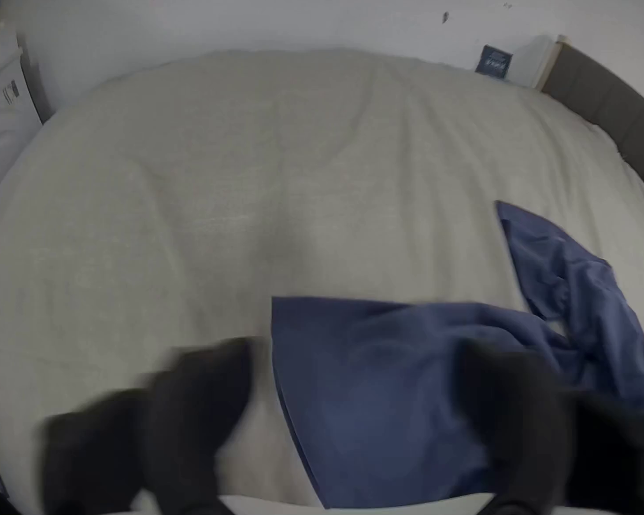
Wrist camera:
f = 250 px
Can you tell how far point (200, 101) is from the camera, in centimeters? 34.6 cm
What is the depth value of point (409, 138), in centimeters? 30.3 cm
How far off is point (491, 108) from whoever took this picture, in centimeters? 41.3 cm
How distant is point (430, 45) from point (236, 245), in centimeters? 97.1 cm
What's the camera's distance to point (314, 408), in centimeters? 14.7 cm
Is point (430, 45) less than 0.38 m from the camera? No
